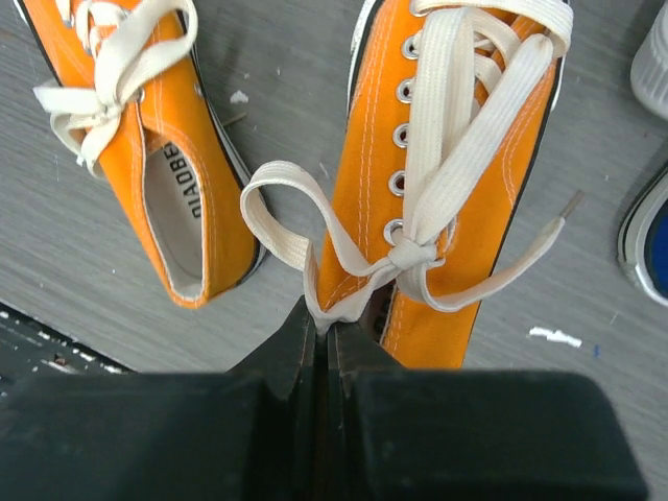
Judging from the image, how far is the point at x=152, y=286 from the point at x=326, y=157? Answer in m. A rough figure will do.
Around 0.14m.
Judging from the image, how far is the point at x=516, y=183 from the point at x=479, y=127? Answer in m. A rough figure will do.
Around 0.03m.
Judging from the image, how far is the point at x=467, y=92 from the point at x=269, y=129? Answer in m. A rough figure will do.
Around 0.14m.
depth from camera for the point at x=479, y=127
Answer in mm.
About 119mm.
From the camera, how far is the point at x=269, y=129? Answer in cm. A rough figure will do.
Around 24cm.
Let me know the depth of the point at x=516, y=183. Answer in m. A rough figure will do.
Roughly 0.14m from the viewpoint.
